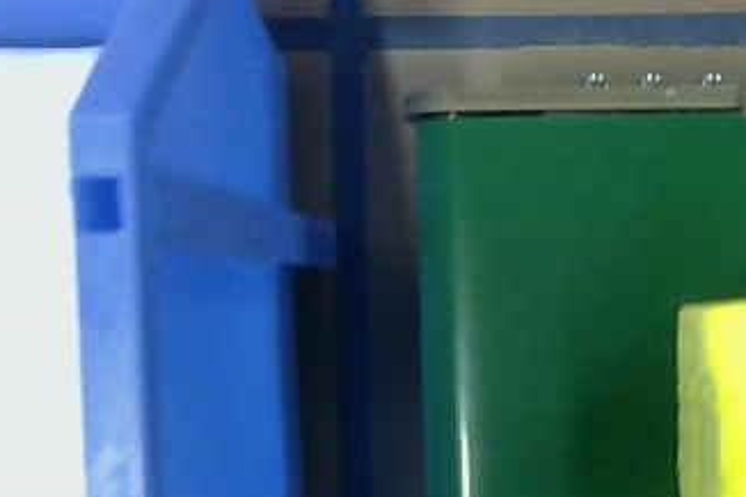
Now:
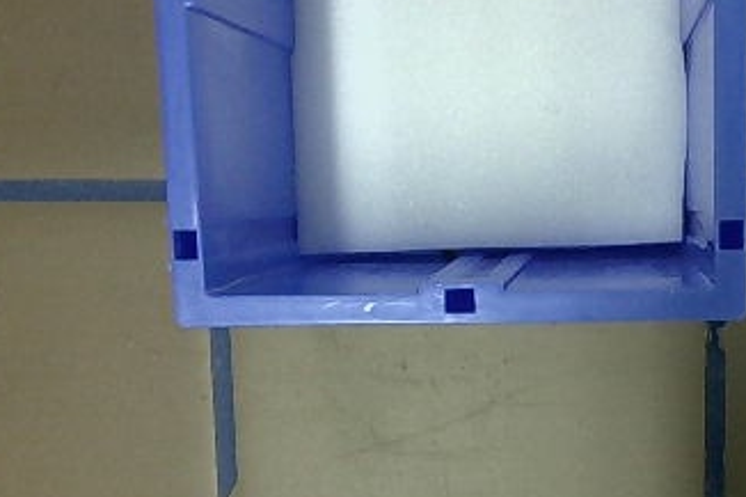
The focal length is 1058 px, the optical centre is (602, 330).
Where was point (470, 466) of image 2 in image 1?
out of view
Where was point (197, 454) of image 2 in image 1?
out of view
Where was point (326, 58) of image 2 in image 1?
out of view
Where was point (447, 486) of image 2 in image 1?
out of view
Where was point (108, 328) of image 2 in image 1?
out of view
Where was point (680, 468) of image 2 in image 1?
out of view
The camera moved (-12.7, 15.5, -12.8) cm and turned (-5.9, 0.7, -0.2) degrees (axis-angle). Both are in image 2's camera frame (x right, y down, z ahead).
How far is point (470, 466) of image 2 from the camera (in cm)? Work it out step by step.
Same point in image 1: out of view, so can't triangulate
Depth ≈ 51.7 cm
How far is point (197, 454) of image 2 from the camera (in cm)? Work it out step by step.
Same point in image 1: out of view, so can't triangulate
Depth ≈ 52.0 cm
